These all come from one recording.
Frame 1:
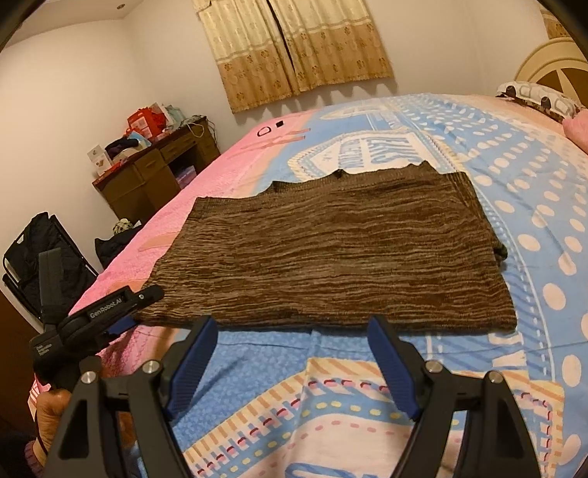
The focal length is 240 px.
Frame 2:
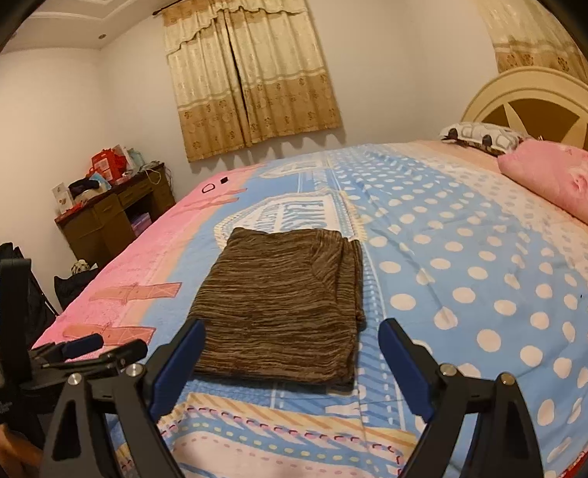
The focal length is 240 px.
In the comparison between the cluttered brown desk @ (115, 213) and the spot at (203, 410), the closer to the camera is the spot at (203, 410).
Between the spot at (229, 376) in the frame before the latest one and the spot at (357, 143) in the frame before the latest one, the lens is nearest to the spot at (229, 376) in the frame before the latest one.
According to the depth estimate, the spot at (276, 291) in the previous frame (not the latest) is 8.2 inches from the camera.
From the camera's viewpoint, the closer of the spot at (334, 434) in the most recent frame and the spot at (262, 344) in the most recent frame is the spot at (334, 434) in the most recent frame.
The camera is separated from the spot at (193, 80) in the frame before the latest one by 72.5 inches.
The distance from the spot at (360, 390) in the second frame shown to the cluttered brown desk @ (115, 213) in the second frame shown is 75.9 inches.
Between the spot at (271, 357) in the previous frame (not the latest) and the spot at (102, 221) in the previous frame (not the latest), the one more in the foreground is the spot at (271, 357) in the previous frame (not the latest).
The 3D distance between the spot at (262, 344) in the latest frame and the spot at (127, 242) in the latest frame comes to 72.3 inches.
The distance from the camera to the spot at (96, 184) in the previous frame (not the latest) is 54.4 inches.
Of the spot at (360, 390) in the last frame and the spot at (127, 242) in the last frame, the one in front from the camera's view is the spot at (360, 390) in the last frame.
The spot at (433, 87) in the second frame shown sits 63.7 inches from the camera.
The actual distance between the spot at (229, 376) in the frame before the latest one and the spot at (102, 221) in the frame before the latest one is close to 79.1 inches.
